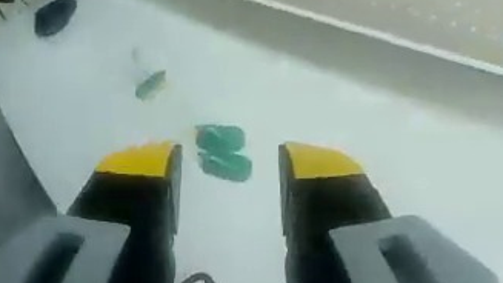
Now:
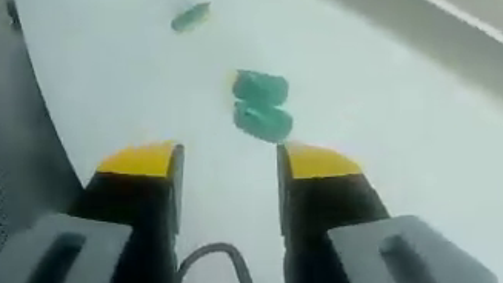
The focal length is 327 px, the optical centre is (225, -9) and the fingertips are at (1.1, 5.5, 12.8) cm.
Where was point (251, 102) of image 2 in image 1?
[213, 151]
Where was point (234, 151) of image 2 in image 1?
[204, 194]
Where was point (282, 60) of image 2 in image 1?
[236, 112]
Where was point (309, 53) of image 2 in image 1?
[260, 101]
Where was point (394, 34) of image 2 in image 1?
[339, 73]
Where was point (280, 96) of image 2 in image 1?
[238, 142]
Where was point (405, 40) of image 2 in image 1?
[350, 77]
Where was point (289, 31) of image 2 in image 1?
[240, 85]
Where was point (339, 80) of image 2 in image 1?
[289, 121]
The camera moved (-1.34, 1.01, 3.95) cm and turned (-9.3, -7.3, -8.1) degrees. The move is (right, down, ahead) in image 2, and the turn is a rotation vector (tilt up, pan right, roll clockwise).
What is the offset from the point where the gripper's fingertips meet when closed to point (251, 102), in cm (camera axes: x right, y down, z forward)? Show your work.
Same point in image 1: (213, 151)
Lens distortion: too large to triangulate
Depth ≈ 24.8 cm
Right of the camera ≈ 2.1 cm
Down from the camera ≈ 8.8 cm
From the fingertips = (right, down, depth) - fingertips = (2.1, 8.8, 24.8) - (1.1, 5.5, 12.8) = (1.0, 3.3, 12.0) cm
Would closing now pinch that exact spot? no
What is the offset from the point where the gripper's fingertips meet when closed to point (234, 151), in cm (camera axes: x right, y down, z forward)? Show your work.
Same point in image 1: (204, 194)
Lens distortion: too large to triangulate
Depth ≈ 21.7 cm
Right of the camera ≈ 0.7 cm
Down from the camera ≈ 11.6 cm
From the fingertips = (right, down, depth) - fingertips = (0.7, 11.6, 21.7) - (1.1, 5.5, 12.8) = (-0.4, 6.1, 8.9) cm
Would closing now pinch that exact spot? no
